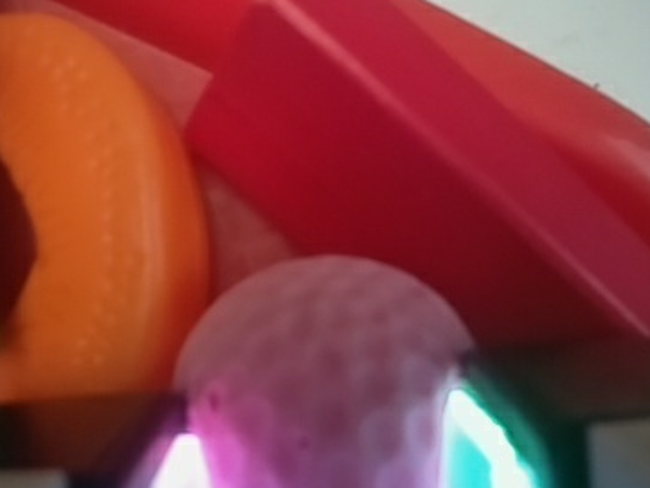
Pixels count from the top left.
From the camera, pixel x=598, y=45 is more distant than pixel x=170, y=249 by 4.0 centimeters.
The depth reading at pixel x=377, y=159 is 6.8 centimeters.
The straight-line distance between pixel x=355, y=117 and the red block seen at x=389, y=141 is 0.5 centimeters.
